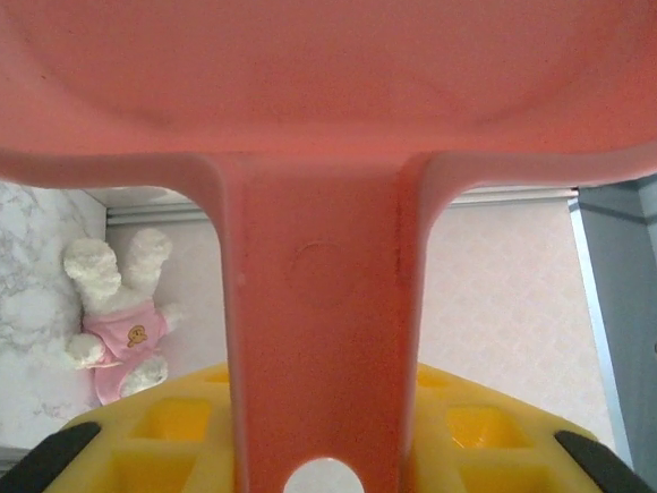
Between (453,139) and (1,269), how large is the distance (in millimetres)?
598

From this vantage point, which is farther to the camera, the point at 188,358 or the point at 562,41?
the point at 188,358

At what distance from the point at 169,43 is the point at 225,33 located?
0.036 feet

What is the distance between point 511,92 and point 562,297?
899 mm

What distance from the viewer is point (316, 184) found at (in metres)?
0.06

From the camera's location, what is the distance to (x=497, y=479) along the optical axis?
0.06m

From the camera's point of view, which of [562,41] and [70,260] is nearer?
[562,41]

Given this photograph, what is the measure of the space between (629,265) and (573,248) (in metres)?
1.90

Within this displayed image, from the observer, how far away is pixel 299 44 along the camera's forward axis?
0.08 meters

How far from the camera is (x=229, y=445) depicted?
68 millimetres

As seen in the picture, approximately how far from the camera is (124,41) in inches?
3.27

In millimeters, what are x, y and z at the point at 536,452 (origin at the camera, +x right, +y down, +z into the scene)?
(31, 31, 66)

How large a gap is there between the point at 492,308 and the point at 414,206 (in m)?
0.86

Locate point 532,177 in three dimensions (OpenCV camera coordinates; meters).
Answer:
(0.026, -0.009, 0.056)

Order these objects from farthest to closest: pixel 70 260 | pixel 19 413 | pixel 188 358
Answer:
1. pixel 188 358
2. pixel 70 260
3. pixel 19 413

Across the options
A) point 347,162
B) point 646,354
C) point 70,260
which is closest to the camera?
point 347,162

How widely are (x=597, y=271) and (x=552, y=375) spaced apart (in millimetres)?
1879

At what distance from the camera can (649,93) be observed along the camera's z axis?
0.233 ft

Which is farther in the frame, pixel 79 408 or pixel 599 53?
pixel 79 408

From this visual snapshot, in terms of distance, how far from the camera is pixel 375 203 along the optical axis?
2.30 inches

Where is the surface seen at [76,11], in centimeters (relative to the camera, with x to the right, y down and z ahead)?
(-4.7, -4.4, 8.2)

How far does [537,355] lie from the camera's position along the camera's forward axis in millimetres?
838

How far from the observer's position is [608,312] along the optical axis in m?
2.34
